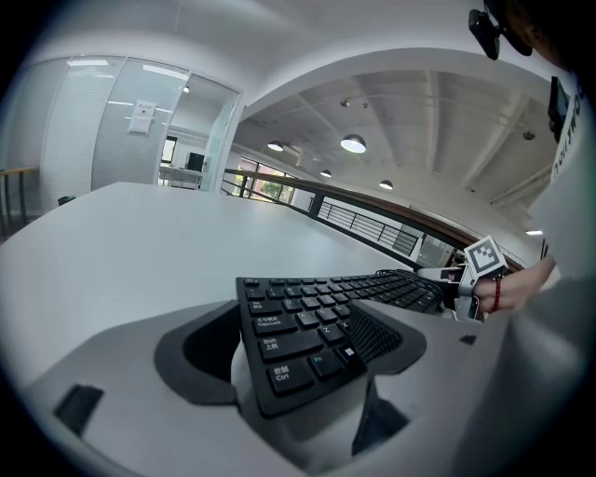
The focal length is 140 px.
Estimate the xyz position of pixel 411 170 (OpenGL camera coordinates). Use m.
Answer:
(4.296, 2.455, -4.174)

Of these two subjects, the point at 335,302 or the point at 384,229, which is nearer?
the point at 335,302

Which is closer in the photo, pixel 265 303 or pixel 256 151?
pixel 265 303

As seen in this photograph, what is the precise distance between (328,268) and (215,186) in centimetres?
250.0

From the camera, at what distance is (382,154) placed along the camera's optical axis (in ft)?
13.563

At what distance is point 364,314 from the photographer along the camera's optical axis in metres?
0.075

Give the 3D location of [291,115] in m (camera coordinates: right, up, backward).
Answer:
(-0.180, 3.628, -3.455)

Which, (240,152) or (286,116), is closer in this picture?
(286,116)

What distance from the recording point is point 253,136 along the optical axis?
14.127ft

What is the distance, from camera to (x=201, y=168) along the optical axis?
9.848 ft

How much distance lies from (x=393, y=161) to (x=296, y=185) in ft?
17.332

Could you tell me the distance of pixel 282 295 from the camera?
0.376 ft

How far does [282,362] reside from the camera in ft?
0.214

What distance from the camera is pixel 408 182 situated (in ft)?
14.709

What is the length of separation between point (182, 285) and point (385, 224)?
629.4 cm

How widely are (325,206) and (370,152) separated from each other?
3369 millimetres

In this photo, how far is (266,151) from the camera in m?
4.923

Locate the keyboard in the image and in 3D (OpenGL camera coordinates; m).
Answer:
[307, 322], at (0.008, -0.065, -0.096)
